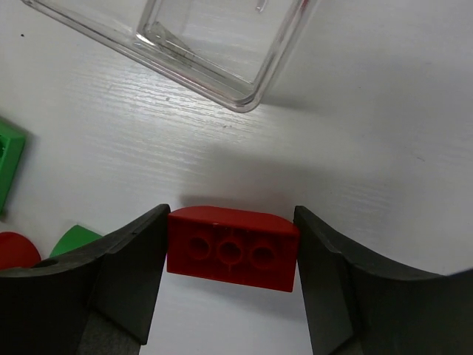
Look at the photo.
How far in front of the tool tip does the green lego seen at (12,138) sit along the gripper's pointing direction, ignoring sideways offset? 0.031 metres
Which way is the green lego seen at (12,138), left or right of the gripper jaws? left
